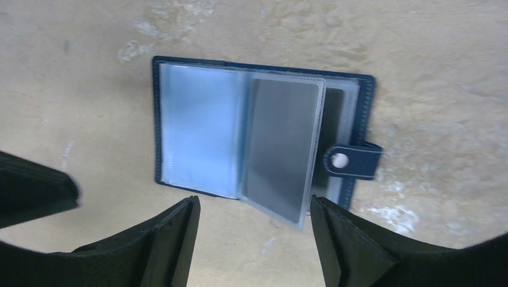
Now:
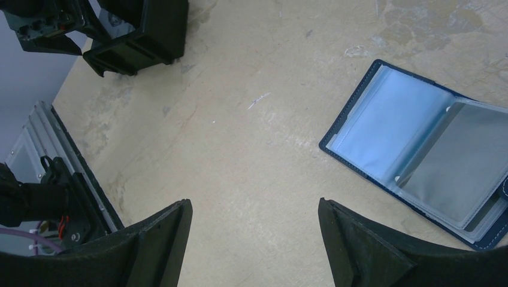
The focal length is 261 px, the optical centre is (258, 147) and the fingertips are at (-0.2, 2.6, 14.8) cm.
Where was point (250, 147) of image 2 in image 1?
[94, 211]
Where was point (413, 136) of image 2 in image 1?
[233, 130]
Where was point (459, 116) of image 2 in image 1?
[261, 97]
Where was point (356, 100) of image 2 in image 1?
[160, 113]
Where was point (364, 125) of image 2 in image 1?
[181, 138]
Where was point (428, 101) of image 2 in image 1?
[228, 88]
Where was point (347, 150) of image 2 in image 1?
[182, 175]
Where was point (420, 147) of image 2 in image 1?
[244, 143]
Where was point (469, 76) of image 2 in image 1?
[255, 37]
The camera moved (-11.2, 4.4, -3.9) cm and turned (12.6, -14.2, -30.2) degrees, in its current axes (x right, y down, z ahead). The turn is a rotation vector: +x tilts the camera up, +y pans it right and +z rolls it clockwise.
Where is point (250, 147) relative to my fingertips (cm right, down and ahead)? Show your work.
Same point in image 1: (94, 211)
Lens distortion: small
Corrected for the turn = (94, 211) rotated by (-12.6, 14.2, 30.2) degrees = (144, 190)
Disparity in x = 144 - 250 = -106 px
Pixels from centre = 144 - 258 = -114 px
Depth = (focal length * move right - pixels from centre * move ahead) / disparity = (261 * (-11.2) - (-114) * (-3.9)) / (-106) = (-2923.2 - 444.6) / (-106) = -3367.8 / (-106) = 31.8 cm
Right of the camera = (x - centre x) * depth / focal length = (250 - 258) * 31.8 / 261 = -1.0 cm
Down from the camera = (y - centre y) * depth / focal length = (147 - 147) * 31.8 / 261 = 0.0 cm
From the fingertips = (right, down, depth) - fingertips = (-1.0, 0.0, 31.8) - (-0.2, 2.6, 14.8) = (-0.8, -2.6, 17.0) cm
Between the fingers? no
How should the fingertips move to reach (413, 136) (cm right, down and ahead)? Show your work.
Same point in image 1: (233, 130)
Lens distortion: small
Corrected for the turn = (233, 130) rotated by (-12.6, 14.2, 30.2) degrees = (292, 192)
Disparity in x = 292 - 413 = -121 px
Pixels from centre = 292 - 258 = 34 px
Depth = (focal length * move right - pixels from centre * move ahead) / disparity = (261 * (-11.2) - 34 * (-3.9)) / (-121) = (-2923.2 - (-132.6)) / (-121) = -2790.6 / (-121) = 23.1 cm
Right of the camera: about 13.9 cm
Down from the camera: about -1.0 cm
From the fingertips = (right, down, depth) - fingertips = (13.9, -1.0, 23.1) - (-0.2, 2.6, 14.8) = (14.1, -3.6, 8.3) cm
Between the fingers? no
